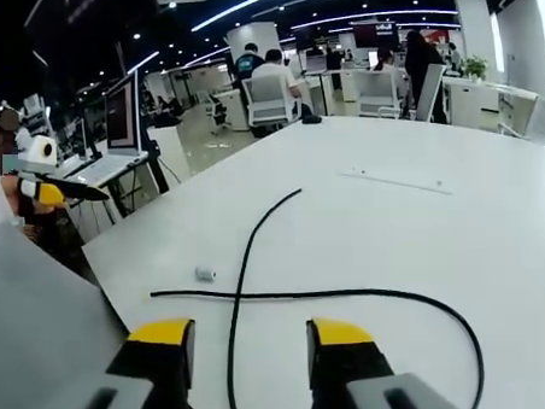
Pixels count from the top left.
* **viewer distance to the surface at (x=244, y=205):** 0.579m
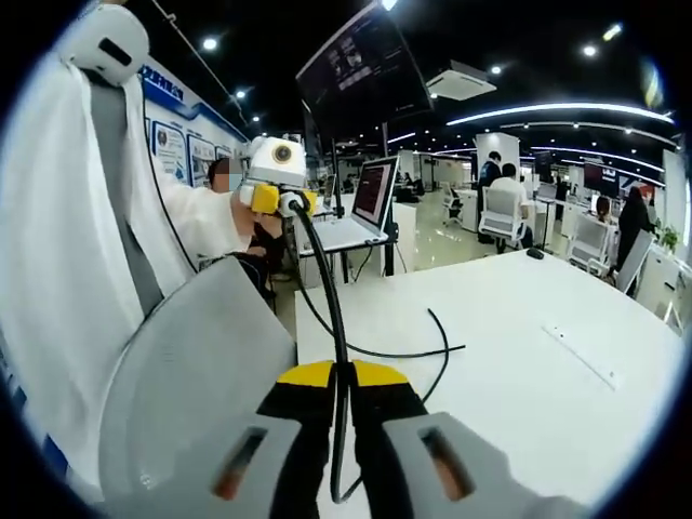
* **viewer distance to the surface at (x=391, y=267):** 0.874m
